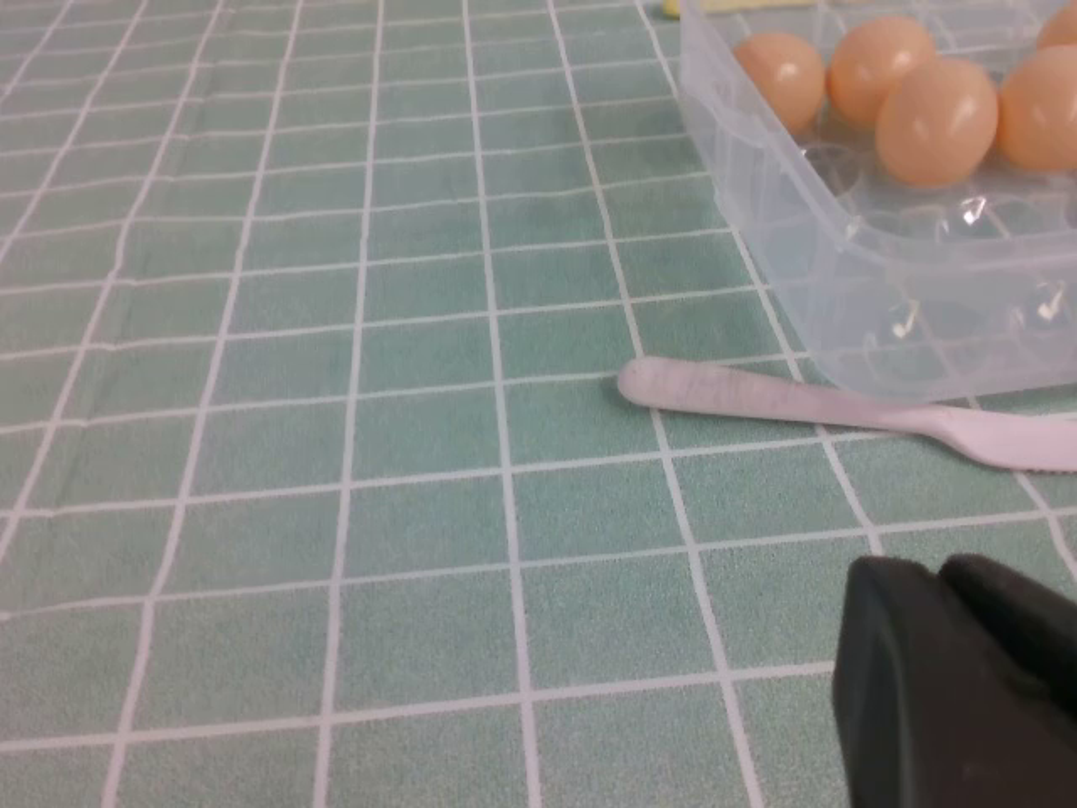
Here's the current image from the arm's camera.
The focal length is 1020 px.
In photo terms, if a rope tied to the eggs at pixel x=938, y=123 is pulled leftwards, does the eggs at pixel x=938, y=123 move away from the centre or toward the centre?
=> toward the centre
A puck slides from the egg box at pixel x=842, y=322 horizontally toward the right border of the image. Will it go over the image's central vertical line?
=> no
